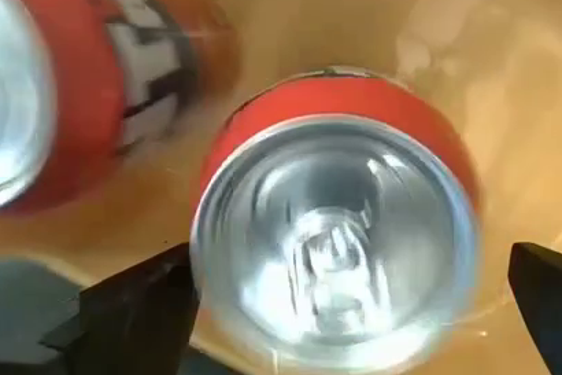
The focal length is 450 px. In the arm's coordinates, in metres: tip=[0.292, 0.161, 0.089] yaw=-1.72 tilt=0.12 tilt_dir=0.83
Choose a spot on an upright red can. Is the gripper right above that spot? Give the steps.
Upright red can: pixel (335, 252)
Going straight down, the gripper lands at: (364, 264)
Gap right in the image ≈ -0.006 m
Gap up in the image ≈ 0.014 m
Image right, in the arm's axes = (cos(yaw), sin(yaw)) = (cos(-1.72), sin(-1.72)) = (-0.149, -0.989)
Image up, in the arm's axes = (-sin(yaw), cos(yaw)) = (0.989, -0.149)
Move = gap right × image right + gap up × image up = -0.006 × (-0.149, -0.989) + 0.014 × (0.989, -0.149) = (0.015, 0.004) m
Target = tip + move = (0.292, 0.161) + (0.015, 0.004) = (0.307, 0.165) m
Length of the move = √(0.015² + 0.004²) = 0.016 m
Lined up (within 0.02 m)? 0.016 < 0.02, so yes
